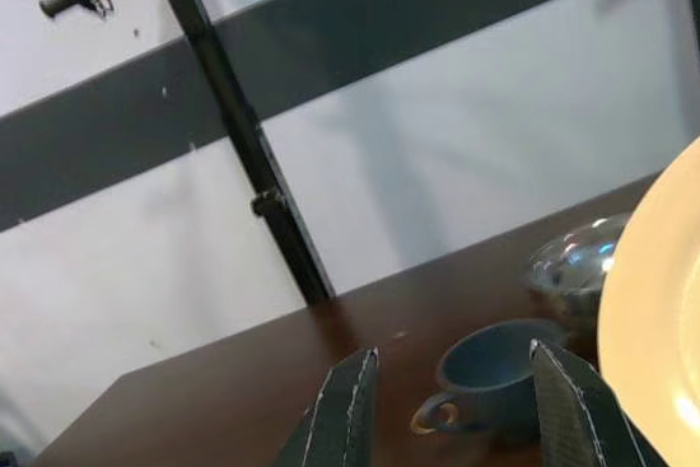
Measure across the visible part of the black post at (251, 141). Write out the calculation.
Real size ≈ 5.0 cm
Opposite edges: (236, 149), (265, 136)
Size in pixels = sqrt((265 - 236)^2 + (149 - 136)^2) = 32 px
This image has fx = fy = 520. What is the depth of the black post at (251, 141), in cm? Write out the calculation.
Depth = focal length * real size / size in pixels = 520 * 5.0 / 32 = 81.2 cm
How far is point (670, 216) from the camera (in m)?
0.230
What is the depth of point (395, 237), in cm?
89.4
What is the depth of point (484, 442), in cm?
39.6
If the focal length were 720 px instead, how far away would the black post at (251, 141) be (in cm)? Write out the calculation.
Depth = focal length * real size / size in pixels = 720 * 5.0 / 32 = 112.5 cm
